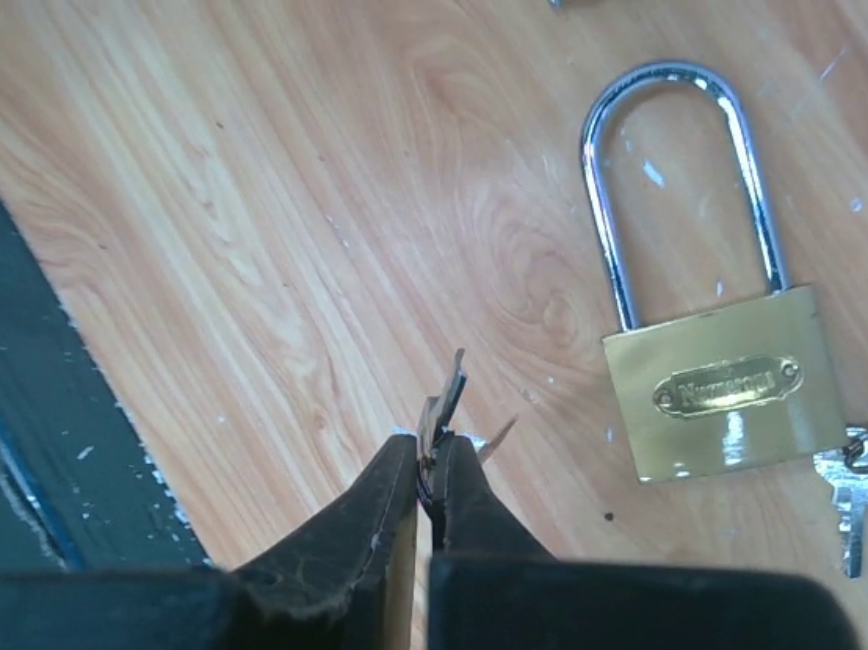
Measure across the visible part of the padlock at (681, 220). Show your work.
Physical size ≈ 11.5 cm
Edges: (641, 65), (746, 467)
Apparent size = sqrt((746 - 641)^2 + (467 - 65)^2) = 415 px
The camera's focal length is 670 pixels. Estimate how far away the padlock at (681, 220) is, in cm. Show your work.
Distance = focal length * physical size / apparent size = 670 * 11.5 / 415 = 18.6 cm
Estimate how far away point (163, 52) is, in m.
0.237
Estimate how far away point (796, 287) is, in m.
0.179
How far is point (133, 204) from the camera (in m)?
0.250
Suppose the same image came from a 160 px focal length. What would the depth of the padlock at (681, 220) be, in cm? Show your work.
Distance = focal length * physical size / apparent size = 160 * 11.5 / 415 = 4.4 cm
